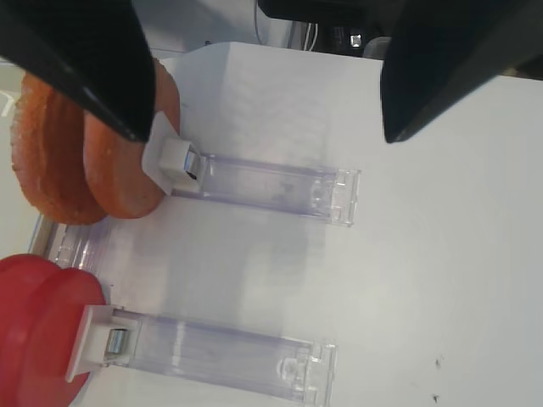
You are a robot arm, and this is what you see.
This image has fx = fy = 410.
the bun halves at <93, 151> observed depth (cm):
20.3
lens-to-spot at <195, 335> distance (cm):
27.0
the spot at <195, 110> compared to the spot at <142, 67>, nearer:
spot at <142, 67>
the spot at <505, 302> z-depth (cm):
26.3
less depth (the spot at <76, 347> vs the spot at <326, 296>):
spot at <76, 347>
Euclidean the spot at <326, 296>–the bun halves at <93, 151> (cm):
16.3
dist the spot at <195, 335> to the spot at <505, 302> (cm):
19.8
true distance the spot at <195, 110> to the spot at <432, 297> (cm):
21.1
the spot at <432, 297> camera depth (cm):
26.6
